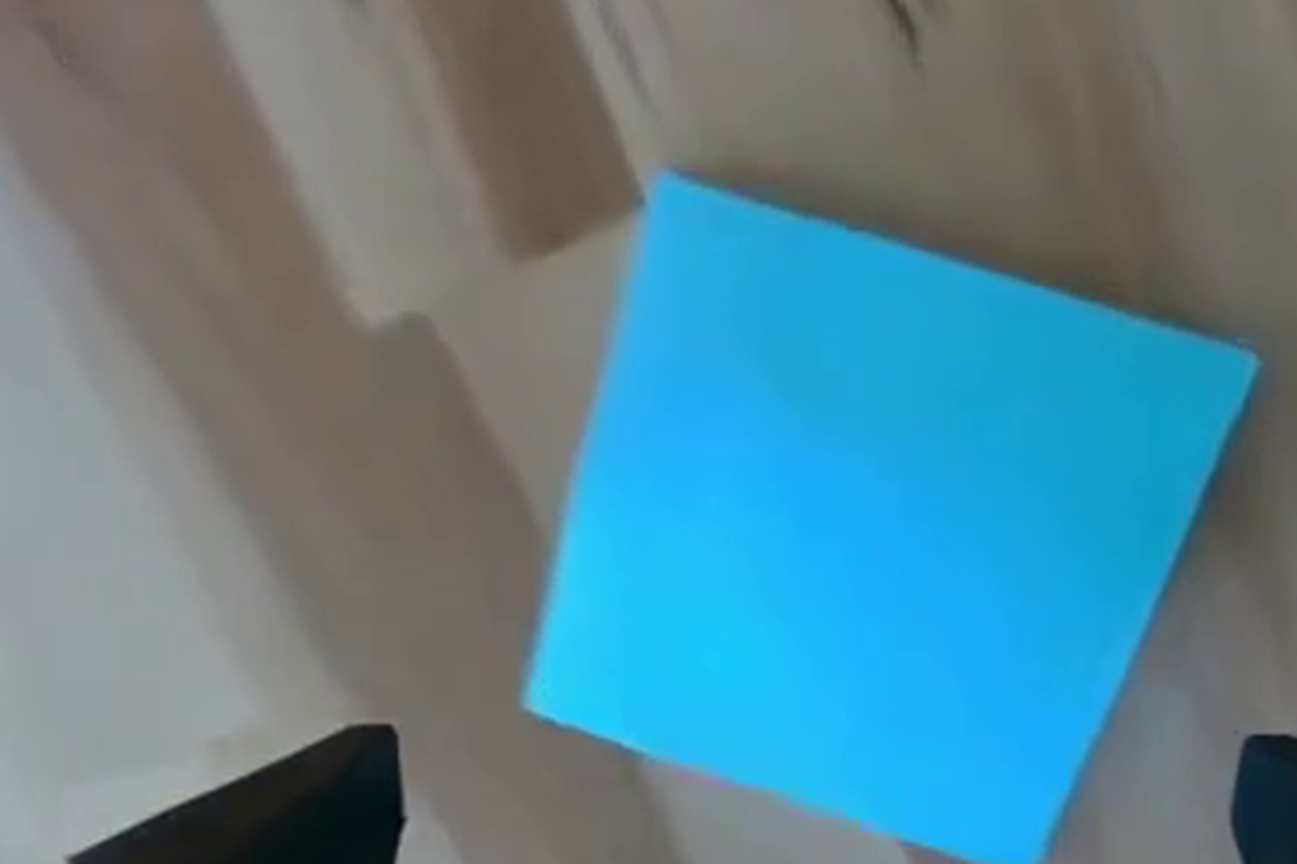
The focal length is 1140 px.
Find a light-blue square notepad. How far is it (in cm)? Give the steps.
Pixel: (900, 452)
Endpoints: (583, 444), (1148, 618)
Size in the image = sqrt((1148 - 583)^2 + (618 - 444)^2) = 591 px
True size ≈ 7.7 cm
Distance from the camera = focal length * true size / size in the image = 1140 * 7.7 / 591 = 14.9 cm
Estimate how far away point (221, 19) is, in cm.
14.9
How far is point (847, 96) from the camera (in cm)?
13.9
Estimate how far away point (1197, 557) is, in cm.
14.9
